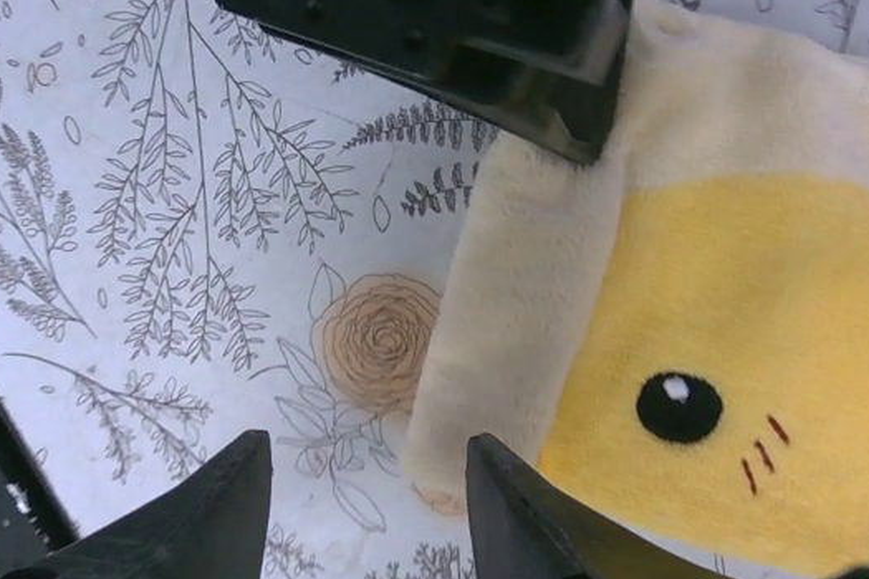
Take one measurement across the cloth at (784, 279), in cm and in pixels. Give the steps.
Actual span ≈ 12.4 cm
Opposite edges: (724, 552), (835, 53)
Apparent span = sqrt((835 - 724)^2 + (552 - 53)^2) = 511 px
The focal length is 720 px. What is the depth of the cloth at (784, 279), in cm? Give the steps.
Distance from the camera = focal length * actual span / apparent span = 720 * 12.4 / 511 = 17.5 cm
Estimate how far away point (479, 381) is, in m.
0.189
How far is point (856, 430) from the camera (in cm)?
17.5
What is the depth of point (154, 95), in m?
0.195
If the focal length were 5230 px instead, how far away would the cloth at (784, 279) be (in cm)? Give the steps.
Distance from the camera = focal length * actual span / apparent span = 5230 * 12.4 / 511 = 126.9 cm
